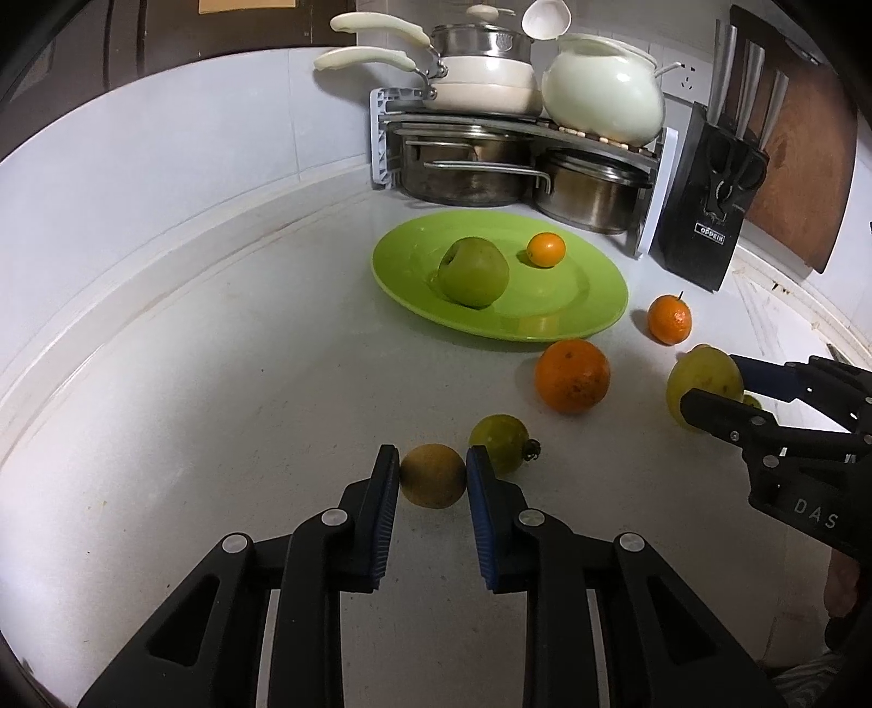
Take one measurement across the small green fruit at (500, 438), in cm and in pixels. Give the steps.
True size ≈ 2.8 cm
Endpoints: (482, 418), (522, 463)
Apparent size = √((522 - 482)² + (463 - 418)²) = 60 px
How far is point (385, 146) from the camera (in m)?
0.42
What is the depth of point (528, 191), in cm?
44.1
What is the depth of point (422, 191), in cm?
41.8
